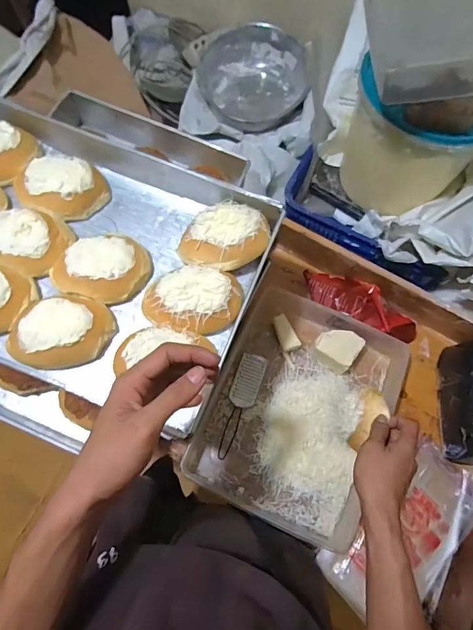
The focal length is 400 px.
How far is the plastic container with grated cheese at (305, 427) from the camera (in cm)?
69.5
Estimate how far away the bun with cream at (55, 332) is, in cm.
51.3
